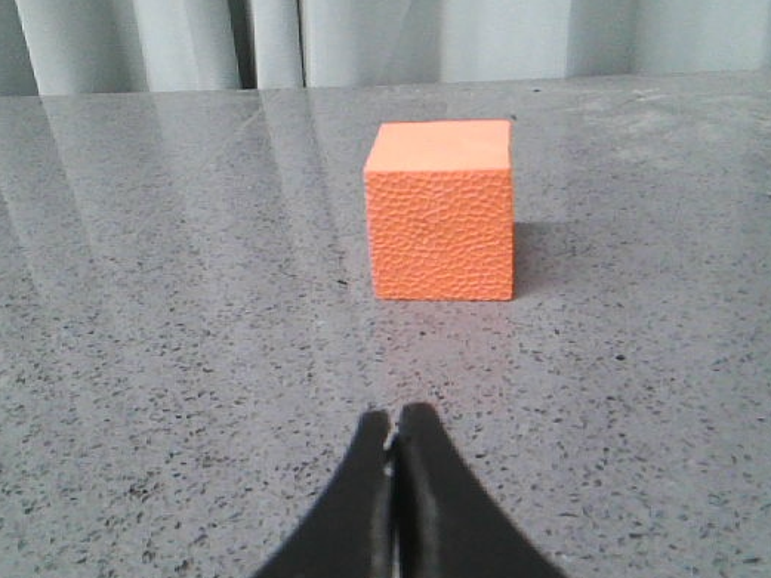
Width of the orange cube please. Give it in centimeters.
5.8
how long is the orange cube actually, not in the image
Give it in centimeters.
8.2
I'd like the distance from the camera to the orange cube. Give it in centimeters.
28.5
